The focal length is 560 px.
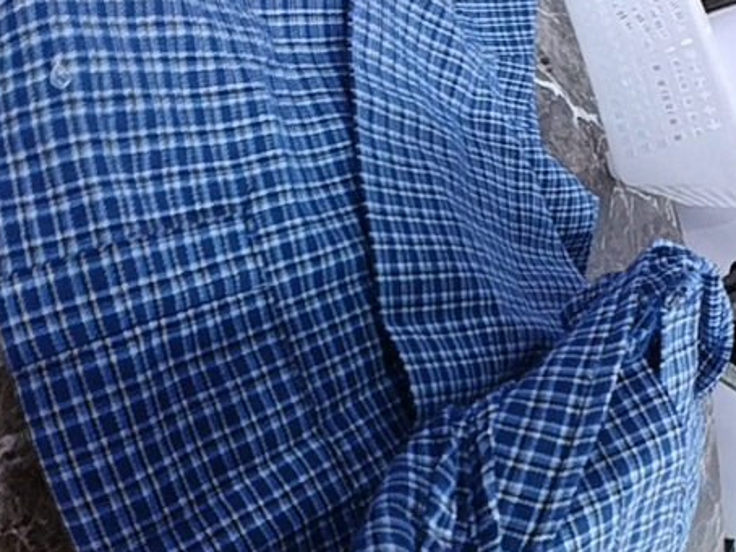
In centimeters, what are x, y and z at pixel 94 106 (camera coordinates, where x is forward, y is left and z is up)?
(10.6, 5.9, 3.6)

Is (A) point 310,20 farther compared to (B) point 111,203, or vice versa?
(A) point 310,20

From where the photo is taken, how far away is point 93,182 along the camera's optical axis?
0.106 metres

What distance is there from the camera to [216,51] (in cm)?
12.9

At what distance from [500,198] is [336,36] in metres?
0.092

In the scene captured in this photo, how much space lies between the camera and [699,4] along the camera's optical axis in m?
0.532

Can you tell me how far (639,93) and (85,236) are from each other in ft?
1.241

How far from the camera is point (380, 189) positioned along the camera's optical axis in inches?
6.52

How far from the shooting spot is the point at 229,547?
0.371 ft

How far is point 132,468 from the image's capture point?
0.104m

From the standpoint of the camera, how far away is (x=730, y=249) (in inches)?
22.59

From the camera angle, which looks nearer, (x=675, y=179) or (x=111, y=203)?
(x=111, y=203)

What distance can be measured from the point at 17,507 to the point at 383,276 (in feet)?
0.369

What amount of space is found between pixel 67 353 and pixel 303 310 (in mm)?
61

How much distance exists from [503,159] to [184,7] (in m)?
0.143

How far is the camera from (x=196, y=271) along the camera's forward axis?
0.122 m

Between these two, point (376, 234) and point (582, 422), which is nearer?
point (582, 422)

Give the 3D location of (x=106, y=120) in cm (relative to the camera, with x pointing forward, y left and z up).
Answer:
(10.8, 5.7, 3.3)

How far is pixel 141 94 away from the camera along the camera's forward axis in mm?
115

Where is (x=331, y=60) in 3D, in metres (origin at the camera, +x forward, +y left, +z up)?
(0.166, 0.012, 0.067)

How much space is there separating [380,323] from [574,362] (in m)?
0.056

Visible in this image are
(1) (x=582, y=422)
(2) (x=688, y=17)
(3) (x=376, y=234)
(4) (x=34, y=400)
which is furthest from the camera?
(2) (x=688, y=17)

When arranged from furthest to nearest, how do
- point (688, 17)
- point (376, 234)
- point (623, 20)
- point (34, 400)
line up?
1. point (623, 20)
2. point (688, 17)
3. point (376, 234)
4. point (34, 400)
